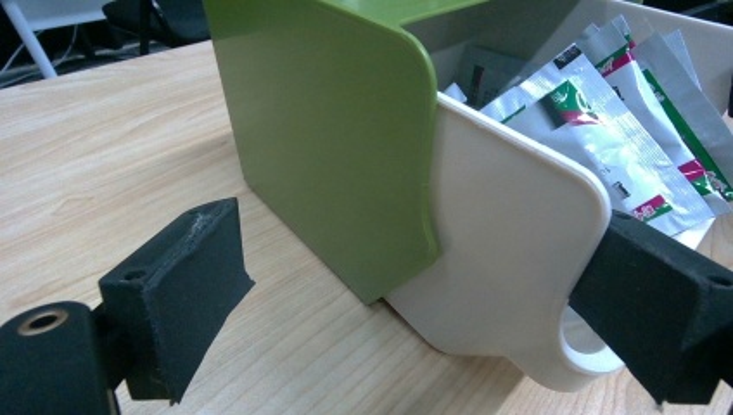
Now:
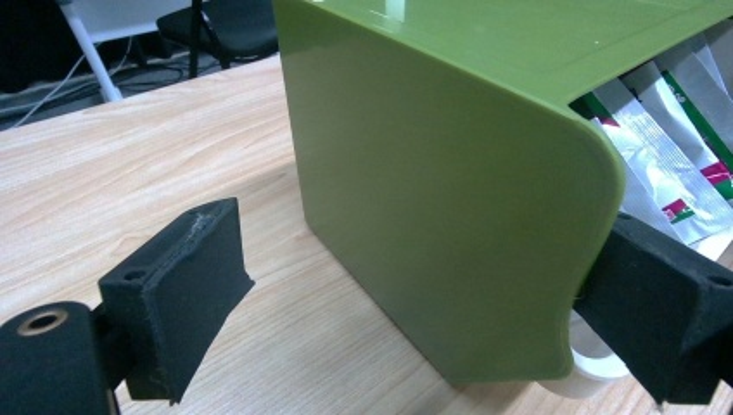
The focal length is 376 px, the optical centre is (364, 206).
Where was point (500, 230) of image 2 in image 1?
[375, 142]
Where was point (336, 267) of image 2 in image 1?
[272, 217]
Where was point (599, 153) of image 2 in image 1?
[418, 57]
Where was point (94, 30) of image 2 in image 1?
[33, 17]
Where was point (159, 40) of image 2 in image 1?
[108, 29]
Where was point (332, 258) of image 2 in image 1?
[269, 211]
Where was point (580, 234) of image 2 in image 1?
[419, 128]
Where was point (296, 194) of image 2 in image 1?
[235, 159]
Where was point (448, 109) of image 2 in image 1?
[328, 43]
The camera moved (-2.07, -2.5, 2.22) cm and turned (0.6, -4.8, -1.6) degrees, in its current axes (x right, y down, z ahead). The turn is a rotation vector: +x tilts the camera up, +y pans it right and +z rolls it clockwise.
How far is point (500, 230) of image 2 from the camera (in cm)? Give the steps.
Match in image 1: (375, 142)
Lens distortion: small
Without the rotation = (375, 142) rotated by (-0.6, 4.8, 1.6) degrees = (408, 146)
Disparity in x = 408 − 500 = -92 px
Pixels from centre = 408 − 364 = 44 px
Depth = (focal length × move right − pixels from centre × move ahead) / disparity = (376 × (-2.07) − 44 × 2.22) / (-92) = (-778.32 − 97.68) / (-92) = -876 / (-92) = 9.5 cm
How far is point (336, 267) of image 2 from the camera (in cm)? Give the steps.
Match in image 1: (272, 217)
Lens distortion: small
Without the rotation = (272, 217) rotated by (-0.6, 4.8, 1.6) degrees = (304, 219)
Disparity in y = 219 − 267 = -48 px
Pixels from centre = 219 − 206 = 13 px
Depth = (focal length × move down − pixels from centre × move ahead) / disparity = (376 × (-2.5) − 13 × 2.22) / (-48) = (-940 − 28.86) / (-48) = -968.86 / (-48) = 20.2 cm
